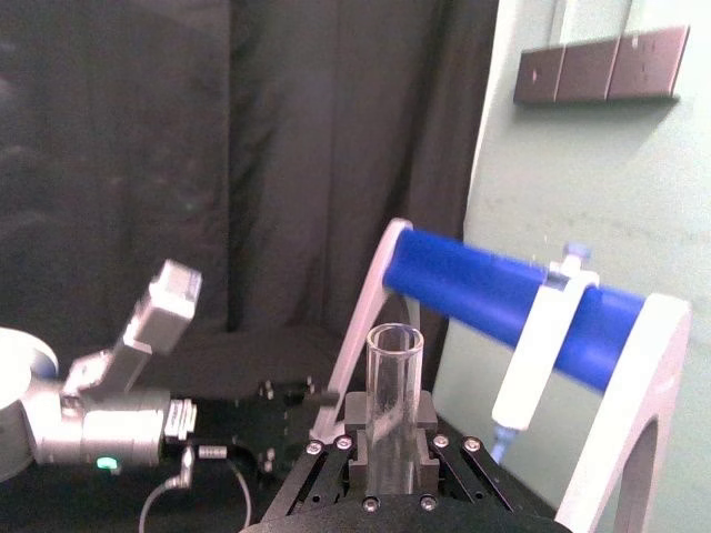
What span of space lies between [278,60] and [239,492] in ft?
2.085

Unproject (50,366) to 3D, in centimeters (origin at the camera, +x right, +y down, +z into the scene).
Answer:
(-24.2, 7.9, 34.5)

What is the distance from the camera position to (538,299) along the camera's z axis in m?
0.313

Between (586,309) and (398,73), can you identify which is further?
(398,73)

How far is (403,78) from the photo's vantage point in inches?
31.81

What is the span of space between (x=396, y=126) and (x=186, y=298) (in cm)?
66.1

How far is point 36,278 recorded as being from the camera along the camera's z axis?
2.148 ft

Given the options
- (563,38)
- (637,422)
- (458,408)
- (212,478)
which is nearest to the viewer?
(637,422)

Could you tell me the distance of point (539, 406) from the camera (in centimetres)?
83.4

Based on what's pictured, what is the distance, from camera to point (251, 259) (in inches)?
32.02

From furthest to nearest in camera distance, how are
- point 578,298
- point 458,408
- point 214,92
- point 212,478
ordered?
point 458,408 > point 214,92 > point 212,478 > point 578,298

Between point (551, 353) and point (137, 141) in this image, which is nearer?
point (551, 353)

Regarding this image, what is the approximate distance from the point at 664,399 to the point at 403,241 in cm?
27.6

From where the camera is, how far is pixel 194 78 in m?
0.652

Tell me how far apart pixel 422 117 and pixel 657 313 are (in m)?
0.663

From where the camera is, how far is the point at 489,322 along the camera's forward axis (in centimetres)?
38.3

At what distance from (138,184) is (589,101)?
0.723 meters

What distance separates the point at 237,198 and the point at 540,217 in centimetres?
55.2

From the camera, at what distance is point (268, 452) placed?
34.7 cm

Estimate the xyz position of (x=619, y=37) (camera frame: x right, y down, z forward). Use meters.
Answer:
(0.394, -0.344, 0.645)

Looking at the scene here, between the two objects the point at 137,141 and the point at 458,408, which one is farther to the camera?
the point at 458,408

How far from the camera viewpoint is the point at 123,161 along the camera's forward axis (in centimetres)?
64.9

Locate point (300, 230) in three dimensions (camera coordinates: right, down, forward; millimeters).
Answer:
(-102, -71, 832)
